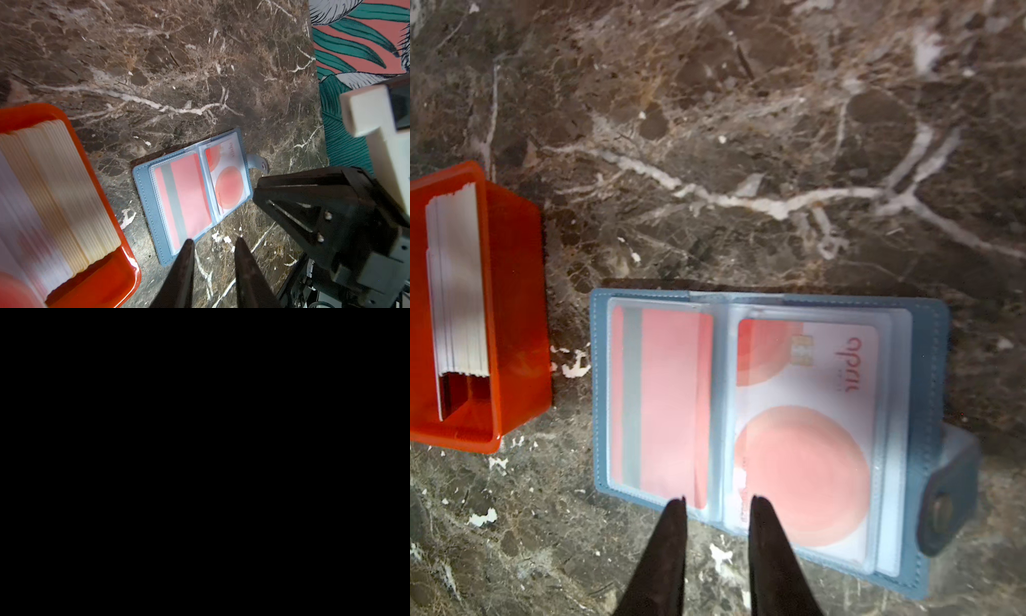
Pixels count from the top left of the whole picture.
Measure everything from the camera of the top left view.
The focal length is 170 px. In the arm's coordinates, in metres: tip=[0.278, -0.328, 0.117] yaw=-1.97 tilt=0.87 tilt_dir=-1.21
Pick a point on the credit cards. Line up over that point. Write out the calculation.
Credit cards: pixel (52, 187)
Going straight down, the gripper lands at: (145, 212)
Offset right in the image ≈ -0.067 m
Offset up in the image ≈ 0.031 m
Image right, in the arm's axes = (cos(yaw), sin(yaw)) = (cos(-1.97), sin(-1.97)) = (-0.389, -0.921)
Image up, in the arm's axes = (-sin(yaw), cos(yaw)) = (0.921, -0.389)
Move = offset right × image right + offset up × image up = -0.067 × (-0.389, -0.921) + 0.031 × (0.921, -0.389) = (0.055, 0.050) m
New position = tip + move = (0.278, -0.328) + (0.055, 0.050) = (0.333, -0.278) m
Distance to move = √(0.055² + 0.050²) = 0.074 m
Lined up to begin with (within 0.02 m)? 0.074 ≥ 0.02, so no
